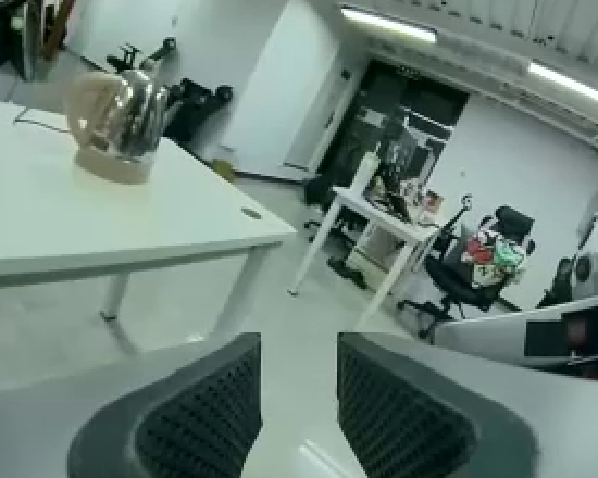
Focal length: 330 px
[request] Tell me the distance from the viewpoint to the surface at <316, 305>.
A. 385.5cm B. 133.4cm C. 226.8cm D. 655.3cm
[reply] C
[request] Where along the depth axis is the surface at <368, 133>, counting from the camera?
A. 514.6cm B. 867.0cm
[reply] A
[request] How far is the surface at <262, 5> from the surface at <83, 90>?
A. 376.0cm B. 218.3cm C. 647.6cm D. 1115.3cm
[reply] A
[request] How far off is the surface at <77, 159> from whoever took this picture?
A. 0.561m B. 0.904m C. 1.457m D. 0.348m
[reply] A
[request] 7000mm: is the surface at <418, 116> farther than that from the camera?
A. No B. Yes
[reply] A
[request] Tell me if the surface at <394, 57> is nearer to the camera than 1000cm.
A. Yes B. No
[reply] A
